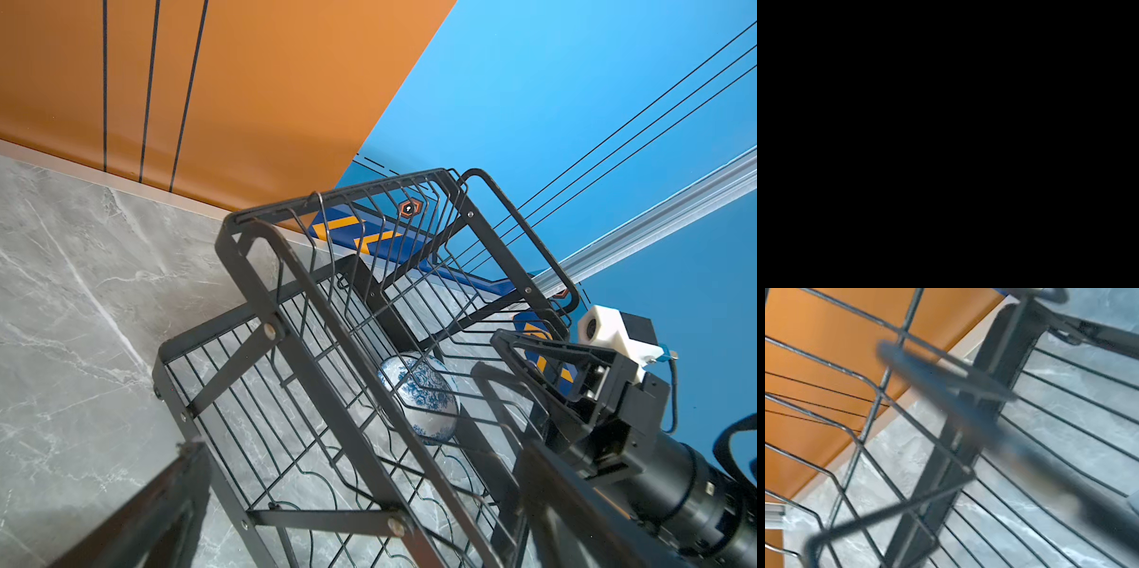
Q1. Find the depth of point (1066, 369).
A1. Its depth is about 32 cm.

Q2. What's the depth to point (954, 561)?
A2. Somewhere near 36 cm.

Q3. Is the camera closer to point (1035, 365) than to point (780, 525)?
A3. yes

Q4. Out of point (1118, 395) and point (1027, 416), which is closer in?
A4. Going with point (1118, 395).

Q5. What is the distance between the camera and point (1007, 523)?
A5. Around 33 cm.

